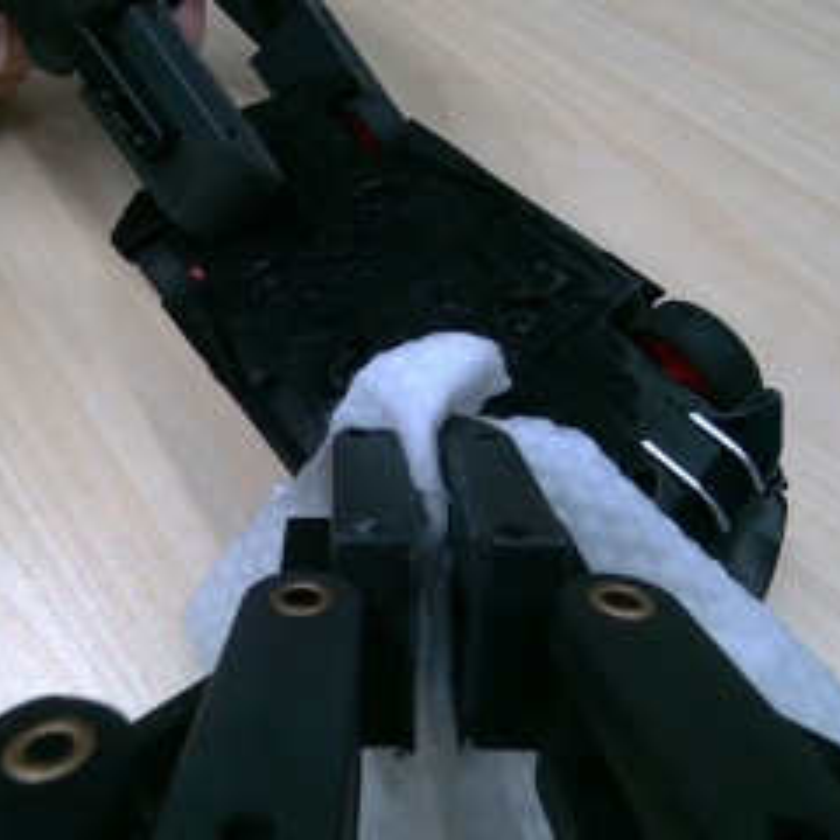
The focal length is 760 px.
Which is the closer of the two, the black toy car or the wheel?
wheel
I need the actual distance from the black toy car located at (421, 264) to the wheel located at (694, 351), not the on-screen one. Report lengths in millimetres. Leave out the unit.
55
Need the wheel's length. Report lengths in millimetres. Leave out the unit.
18
